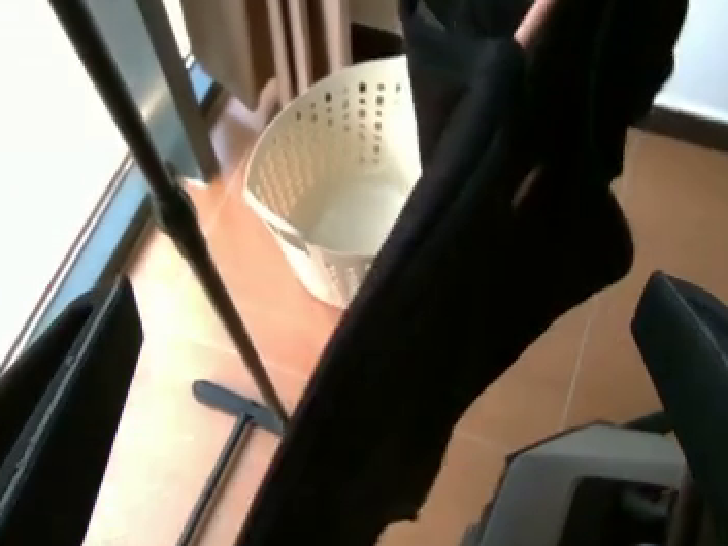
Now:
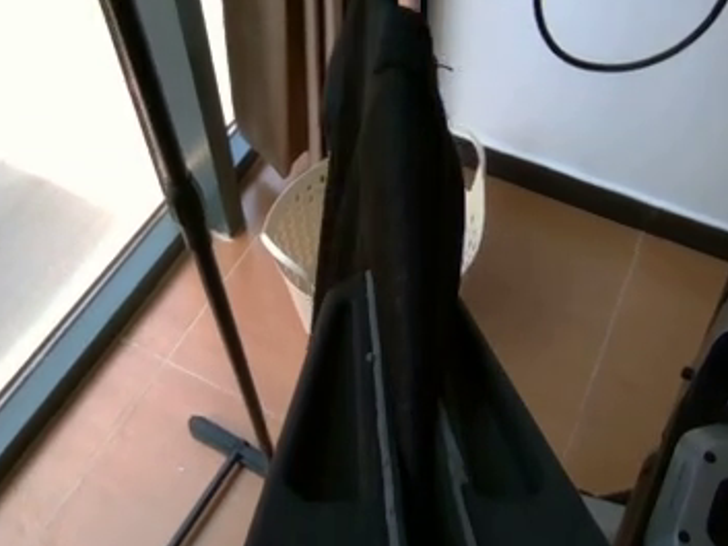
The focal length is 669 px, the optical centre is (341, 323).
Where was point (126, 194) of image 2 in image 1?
[87, 149]
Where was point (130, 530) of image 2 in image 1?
[150, 504]
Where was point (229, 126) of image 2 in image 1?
[187, 59]
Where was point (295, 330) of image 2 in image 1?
[289, 282]
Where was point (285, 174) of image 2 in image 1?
[253, 106]
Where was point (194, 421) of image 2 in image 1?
[198, 386]
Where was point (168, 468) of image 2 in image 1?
[177, 439]
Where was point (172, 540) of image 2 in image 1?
[193, 510]
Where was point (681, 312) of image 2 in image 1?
[683, 214]
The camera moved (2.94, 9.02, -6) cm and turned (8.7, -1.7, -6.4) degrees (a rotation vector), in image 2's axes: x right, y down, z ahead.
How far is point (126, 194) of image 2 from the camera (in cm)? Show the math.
Match in image 1: (87, 149)
Lens distortion: small
With the camera's turn undone = (87, 149) rotated by (-8.7, 1.7, 6.4) degrees = (131, 230)
Disparity in y = 230 − 194 = 36 px
Pixels from centre = 230 − 323 = -93 px
Depth = (focal length × move down − pixels from centre × move ahead) / disparity = (669 × 9.02 − (-93) × (-6)) / 36 = (6034.38 − 558) / 36 = 5476.38 / 36 = 152.1 cm
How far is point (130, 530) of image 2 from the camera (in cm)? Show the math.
Match in image 1: (150, 504)
Lens distortion: small
With the camera's turn undone = (150, 504) rotated by (-8.7, 1.7, 6.4) degrees = (136, 593)
Disparity in y = 593 − 530 = 63 px
Pixels from centre = 593 − 323 = 270 px
Depth = (focal length × move down − pixels from centre × move ahead) / disparity = (669 × 9.02 − 270 × (-6)) / 63 = (6034.38 − (-1620)) / 63 = 7654.38 / 63 = 121.5 cm
